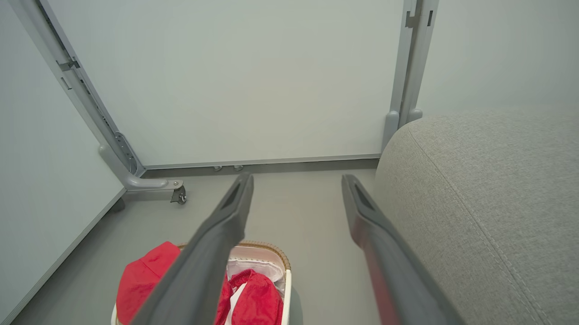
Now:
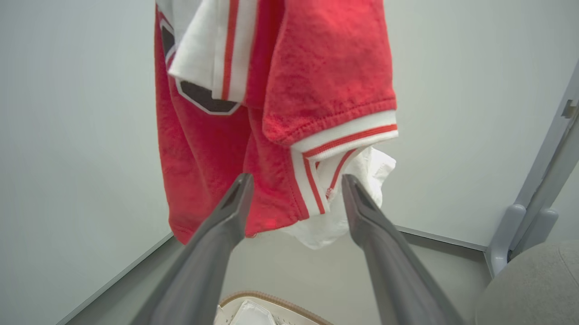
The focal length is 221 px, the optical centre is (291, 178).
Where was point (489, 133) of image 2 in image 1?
[358, 52]
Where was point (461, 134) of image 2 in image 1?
[337, 57]
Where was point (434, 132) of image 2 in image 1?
[316, 59]
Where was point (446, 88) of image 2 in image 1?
[316, 14]
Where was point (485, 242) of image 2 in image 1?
[377, 150]
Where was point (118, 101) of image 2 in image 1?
out of view
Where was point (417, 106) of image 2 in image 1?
[296, 36]
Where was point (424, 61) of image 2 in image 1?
out of view
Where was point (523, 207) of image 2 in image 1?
[396, 113]
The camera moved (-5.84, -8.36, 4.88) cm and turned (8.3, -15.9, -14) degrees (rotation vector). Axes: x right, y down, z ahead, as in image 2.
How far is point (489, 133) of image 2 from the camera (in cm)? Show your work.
Match in image 1: (358, 52)
Lens distortion: too large to triangulate
Depth ≈ 52.8 cm
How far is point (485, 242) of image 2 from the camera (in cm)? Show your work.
Match in image 1: (377, 150)
Lens distortion: too large to triangulate
Depth ≈ 64.0 cm
